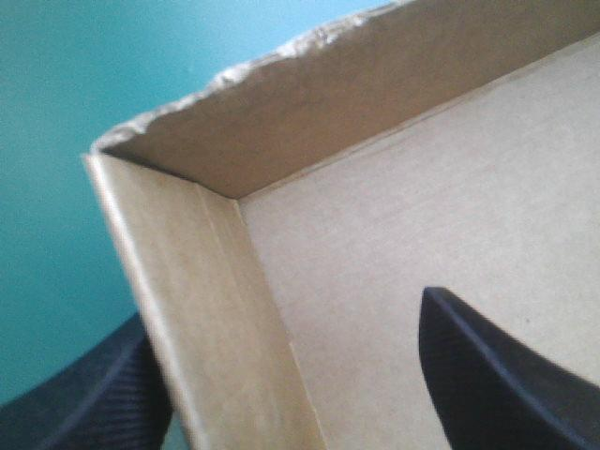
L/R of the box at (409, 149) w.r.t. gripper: right
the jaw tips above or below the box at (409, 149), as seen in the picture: below
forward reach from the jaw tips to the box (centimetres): 9
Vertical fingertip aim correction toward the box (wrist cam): up
